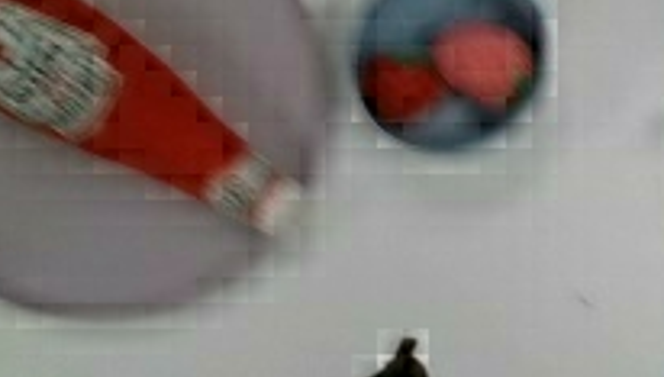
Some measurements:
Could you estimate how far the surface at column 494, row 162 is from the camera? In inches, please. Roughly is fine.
23 inches.

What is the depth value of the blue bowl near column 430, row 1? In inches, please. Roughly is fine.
23 inches.

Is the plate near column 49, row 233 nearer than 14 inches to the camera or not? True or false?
False.

